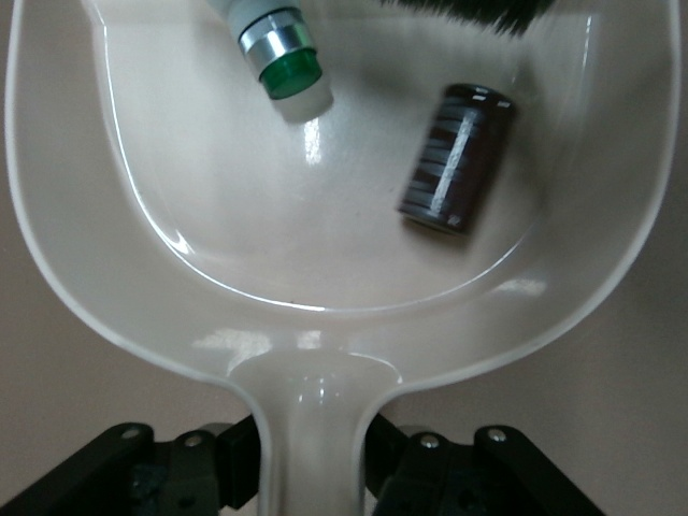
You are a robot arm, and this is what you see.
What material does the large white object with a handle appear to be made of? It appears to be made of smooth, glossy plastic.
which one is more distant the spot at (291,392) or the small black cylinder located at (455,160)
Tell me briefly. Probably the small black cylinder located at (455,160).
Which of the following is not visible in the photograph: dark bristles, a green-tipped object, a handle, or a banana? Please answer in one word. Banana
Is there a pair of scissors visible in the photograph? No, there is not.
